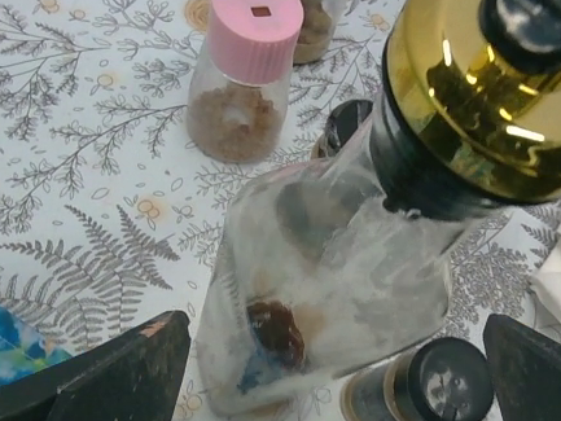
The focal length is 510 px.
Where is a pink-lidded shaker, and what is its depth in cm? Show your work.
Location: (237, 104)
Opposite edges: (198, 56), (289, 77)
Size in the image = sqrt((289 - 198)**2 + (77 - 56)**2) = 93 px
Physical size ~ 5.0 cm
Distance from the camera = focal length * physical size / size in the image = 510 * 5.0 / 93 = 27.4 cm
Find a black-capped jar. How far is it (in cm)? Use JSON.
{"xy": [435, 389], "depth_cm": 21.6}
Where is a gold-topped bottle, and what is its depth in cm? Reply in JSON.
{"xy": [520, 104], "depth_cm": 6.0}
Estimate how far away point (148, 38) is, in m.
0.350
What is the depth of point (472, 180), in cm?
6.6
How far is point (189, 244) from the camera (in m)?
0.311
